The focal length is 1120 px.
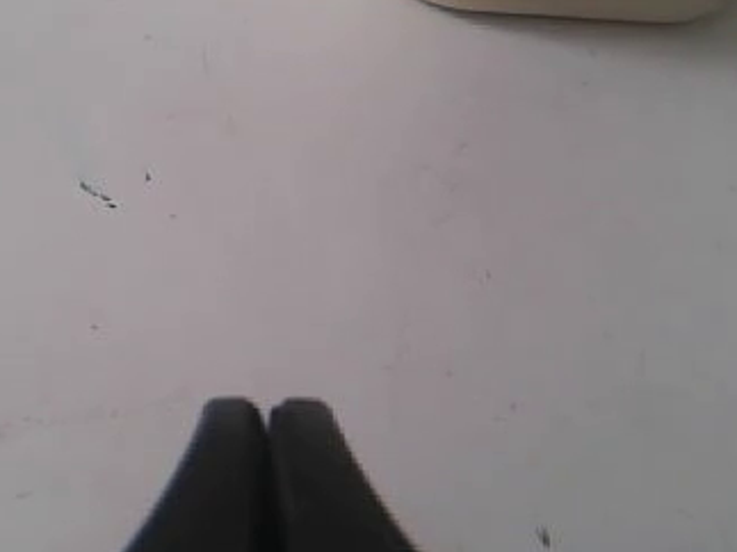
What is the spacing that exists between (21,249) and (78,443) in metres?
0.06

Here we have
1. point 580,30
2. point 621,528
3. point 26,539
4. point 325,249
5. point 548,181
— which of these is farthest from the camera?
point 580,30

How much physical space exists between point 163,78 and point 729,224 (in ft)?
0.60

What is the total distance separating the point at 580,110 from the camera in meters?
0.39

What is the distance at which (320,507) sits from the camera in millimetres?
94

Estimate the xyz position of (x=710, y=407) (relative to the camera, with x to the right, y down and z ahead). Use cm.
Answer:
(8.8, 3.3, 30.8)

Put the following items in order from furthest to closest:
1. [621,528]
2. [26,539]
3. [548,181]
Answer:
[548,181]
[621,528]
[26,539]

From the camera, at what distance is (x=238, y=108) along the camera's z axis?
0.35 meters

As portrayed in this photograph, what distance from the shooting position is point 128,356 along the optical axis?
279 millimetres

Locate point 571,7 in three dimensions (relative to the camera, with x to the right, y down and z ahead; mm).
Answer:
(73, -96, 407)

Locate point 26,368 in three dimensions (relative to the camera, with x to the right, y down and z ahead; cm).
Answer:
(-8.3, 2.3, 27.0)

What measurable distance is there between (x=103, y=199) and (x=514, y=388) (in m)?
0.12

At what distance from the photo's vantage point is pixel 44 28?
14.32 inches

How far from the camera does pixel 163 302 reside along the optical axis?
0.962ft

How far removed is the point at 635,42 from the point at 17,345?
25.7 centimetres

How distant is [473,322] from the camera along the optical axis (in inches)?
12.24

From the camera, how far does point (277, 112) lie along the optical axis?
0.36m

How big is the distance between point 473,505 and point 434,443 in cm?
1.8

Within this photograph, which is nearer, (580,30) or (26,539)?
(26,539)

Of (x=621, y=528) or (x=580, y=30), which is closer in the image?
(x=621, y=528)

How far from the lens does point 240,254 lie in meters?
0.31

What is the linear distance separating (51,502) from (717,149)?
24.8cm
